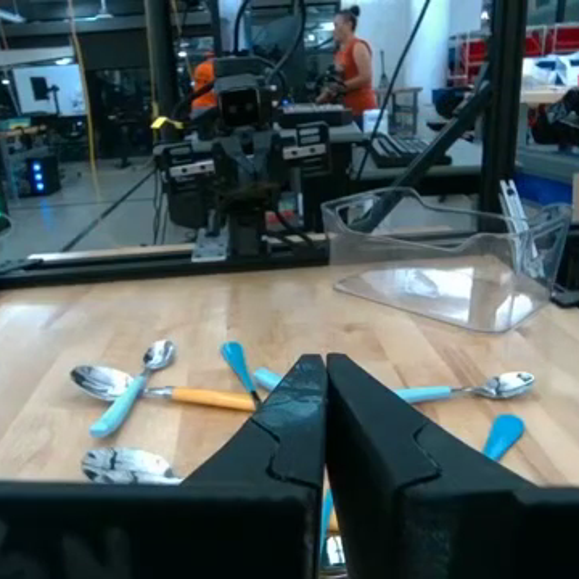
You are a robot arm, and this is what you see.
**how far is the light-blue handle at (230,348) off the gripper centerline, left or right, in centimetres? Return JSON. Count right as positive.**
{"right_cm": -5.4}

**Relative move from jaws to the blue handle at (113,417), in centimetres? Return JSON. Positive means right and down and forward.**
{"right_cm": -13.8, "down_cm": 17.8, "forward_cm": 25.8}

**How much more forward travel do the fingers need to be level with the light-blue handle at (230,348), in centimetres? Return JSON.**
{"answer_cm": 37.9}

